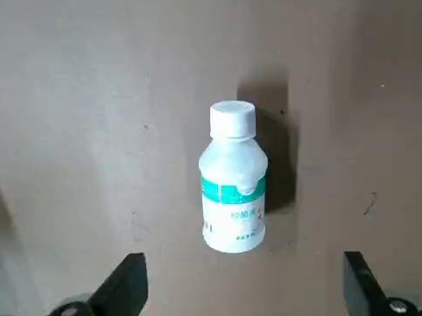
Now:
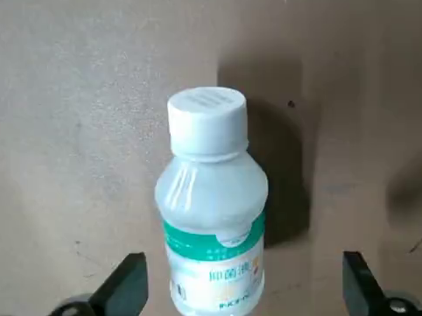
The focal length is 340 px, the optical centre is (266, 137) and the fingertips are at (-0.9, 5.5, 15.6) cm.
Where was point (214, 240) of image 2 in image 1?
[235, 190]
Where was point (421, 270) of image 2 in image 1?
[372, 228]
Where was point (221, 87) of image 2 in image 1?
[239, 101]
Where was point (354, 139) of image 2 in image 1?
[322, 135]
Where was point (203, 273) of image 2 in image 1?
[227, 213]
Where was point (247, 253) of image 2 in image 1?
[254, 201]
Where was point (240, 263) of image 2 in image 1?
[250, 208]
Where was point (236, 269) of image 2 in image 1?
[248, 211]
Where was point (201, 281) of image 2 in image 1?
[226, 218]
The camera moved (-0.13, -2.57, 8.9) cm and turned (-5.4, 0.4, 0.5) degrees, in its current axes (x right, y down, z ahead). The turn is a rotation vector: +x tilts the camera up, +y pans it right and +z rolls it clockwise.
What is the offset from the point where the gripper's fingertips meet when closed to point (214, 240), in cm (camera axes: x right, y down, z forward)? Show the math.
Same point in image 1: (235, 190)
Lens distortion: small
Corrected for the turn = (235, 190) rotated by (5.4, -0.4, -0.5) degrees = (233, 158)
Shift in y = 158 - 240 = -82 px
Pixels from centre = 158 - 137 = 21 px
Depth = (focal length * move down - pixels from centre * move ahead) / shift = (340 * (-2.57) - 21 * 8.9) / (-82) = (-873.8 - 186.9) / (-82) = -1060.7 / (-82) = 12.9 cm
Right of the camera = (x - centre x) * depth / focal length = (214 - 266) * 12.9 / 340 = -2.0 cm
Down from the camera = (y - centre y) * depth / focal length = (240 - 137) * 12.9 / 340 = 3.9 cm
From the fingertips = (right, down, depth) - fingertips = (-2.0, 3.9, 12.9) - (-0.9, 5.5, 15.6) = (-1.1, -1.6, -2.7) cm
If I closed now, would that point be between the fingertips? no
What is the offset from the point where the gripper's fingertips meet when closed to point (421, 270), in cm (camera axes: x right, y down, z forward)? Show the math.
Same point in image 1: (372, 228)
Lens distortion: small
Corrected for the turn = (372, 228) rotated by (5.4, -0.4, -0.5) degrees = (368, 193)
Shift in y = 193 - 270 = -77 px
Pixels from centre = 193 - 137 = 56 px
Depth = (focal length * move down - pixels from centre * move ahead) / shift = (340 * (-2.57) - 56 * 8.9) / (-77) = (-873.8 - 498.4) / (-77) = -1372.2 / (-77) = 17.8 cm
Right of the camera = (x - centre x) * depth / focal length = (421 - 266) * 17.8 / 340 = 8.1 cm
Down from the camera = (y - centre y) * depth / focal length = (270 - 137) * 17.8 / 340 = 7.0 cm
From the fingertips = (right, down, depth) - fingertips = (8.1, 7.0, 17.8) - (-0.9, 5.5, 15.6) = (9.0, 1.5, 2.2) cm
If I closed now, would that point be between the fingertips? no
